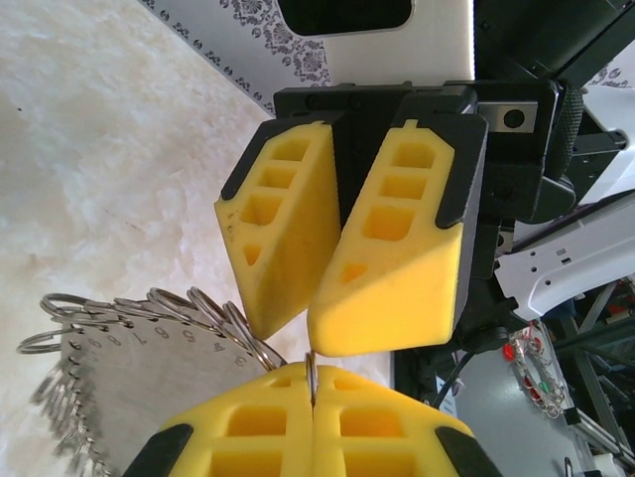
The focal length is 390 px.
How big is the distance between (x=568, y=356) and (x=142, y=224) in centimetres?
393.1

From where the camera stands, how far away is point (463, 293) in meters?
0.107

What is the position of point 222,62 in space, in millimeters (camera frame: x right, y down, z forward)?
(-142, -288, 624)

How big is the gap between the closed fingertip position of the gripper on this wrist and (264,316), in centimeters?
2.0

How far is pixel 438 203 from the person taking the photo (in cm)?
8.9

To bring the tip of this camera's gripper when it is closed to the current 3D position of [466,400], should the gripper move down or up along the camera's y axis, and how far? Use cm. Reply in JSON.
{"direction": "down", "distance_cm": 18.8}

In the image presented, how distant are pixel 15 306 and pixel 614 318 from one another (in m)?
4.326

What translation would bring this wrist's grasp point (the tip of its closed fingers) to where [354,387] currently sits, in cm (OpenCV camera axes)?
(0.8, -0.5, -1.5)

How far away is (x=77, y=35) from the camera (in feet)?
1.292

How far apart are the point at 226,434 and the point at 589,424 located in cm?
93.9

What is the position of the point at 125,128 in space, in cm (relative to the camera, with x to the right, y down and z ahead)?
(-17.9, -10.9, 37.4)

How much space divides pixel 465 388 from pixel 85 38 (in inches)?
25.20

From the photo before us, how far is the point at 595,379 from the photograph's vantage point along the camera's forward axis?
306.8 centimetres

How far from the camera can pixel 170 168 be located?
15.24 inches

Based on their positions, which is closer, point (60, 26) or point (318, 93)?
point (318, 93)

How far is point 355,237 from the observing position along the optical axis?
0.295 ft

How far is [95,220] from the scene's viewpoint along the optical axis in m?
0.305

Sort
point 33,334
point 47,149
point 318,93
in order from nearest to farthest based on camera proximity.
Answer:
point 318,93 < point 33,334 < point 47,149

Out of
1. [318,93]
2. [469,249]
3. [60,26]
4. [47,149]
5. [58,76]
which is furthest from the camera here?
[60,26]

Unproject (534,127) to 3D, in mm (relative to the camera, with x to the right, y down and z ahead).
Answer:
(72, -37, 125)

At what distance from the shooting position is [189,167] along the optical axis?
0.406m

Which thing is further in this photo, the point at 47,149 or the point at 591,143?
the point at 47,149

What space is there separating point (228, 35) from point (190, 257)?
41.3 centimetres

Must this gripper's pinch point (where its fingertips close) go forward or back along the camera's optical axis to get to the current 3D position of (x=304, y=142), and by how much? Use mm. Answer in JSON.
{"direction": "forward", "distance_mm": 26}

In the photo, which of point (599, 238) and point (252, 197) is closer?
point (252, 197)

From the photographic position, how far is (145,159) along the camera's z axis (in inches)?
14.60

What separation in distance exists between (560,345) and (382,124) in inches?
155.76
